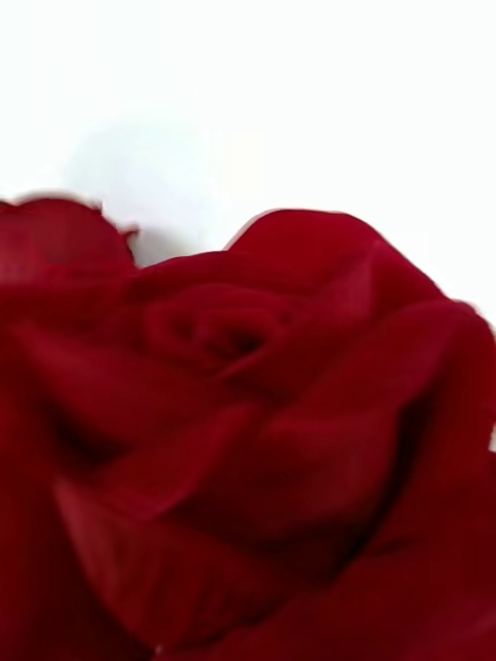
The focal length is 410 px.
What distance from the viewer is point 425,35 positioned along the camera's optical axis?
0.433ft

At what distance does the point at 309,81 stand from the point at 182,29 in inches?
2.17

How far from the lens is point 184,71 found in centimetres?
15.7

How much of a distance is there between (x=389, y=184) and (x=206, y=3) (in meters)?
0.10

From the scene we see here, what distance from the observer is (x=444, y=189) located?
13.7 cm

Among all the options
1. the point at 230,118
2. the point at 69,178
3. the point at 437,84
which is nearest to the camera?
the point at 437,84

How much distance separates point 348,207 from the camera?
14.7 cm

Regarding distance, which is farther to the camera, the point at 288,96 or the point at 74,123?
the point at 74,123

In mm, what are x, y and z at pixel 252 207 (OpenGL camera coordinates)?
(4, 49, -158)

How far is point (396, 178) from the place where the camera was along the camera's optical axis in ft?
0.46

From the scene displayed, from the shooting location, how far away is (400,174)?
141 mm

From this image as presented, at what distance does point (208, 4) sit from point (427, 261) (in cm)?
12.6

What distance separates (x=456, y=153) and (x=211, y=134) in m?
0.09

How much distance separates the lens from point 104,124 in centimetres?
17.1

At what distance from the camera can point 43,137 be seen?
180mm

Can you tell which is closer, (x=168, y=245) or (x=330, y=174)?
(x=330, y=174)

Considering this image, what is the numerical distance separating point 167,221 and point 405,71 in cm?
10.1

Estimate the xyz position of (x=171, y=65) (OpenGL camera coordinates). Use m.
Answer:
(-0.028, 0.105, -0.158)

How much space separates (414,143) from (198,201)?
8.2 centimetres

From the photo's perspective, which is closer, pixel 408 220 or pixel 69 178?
pixel 408 220

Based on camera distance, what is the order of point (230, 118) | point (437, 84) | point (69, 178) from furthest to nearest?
point (69, 178) → point (230, 118) → point (437, 84)

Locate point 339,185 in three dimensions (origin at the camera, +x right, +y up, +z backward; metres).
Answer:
(0.035, 0.053, -0.147)

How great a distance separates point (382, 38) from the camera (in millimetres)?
135
